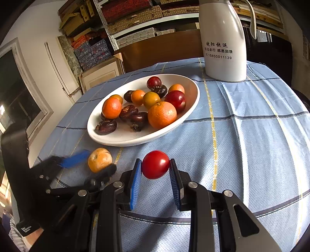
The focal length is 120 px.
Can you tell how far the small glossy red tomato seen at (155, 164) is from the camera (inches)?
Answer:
4.5 in.
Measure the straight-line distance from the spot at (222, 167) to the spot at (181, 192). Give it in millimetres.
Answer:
96 mm.
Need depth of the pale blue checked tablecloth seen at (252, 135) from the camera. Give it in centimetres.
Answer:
14.6 cm.
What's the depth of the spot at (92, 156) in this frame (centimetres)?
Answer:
17.3 cm.
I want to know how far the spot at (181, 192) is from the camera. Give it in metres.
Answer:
0.071 m.
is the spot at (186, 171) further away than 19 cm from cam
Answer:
No.
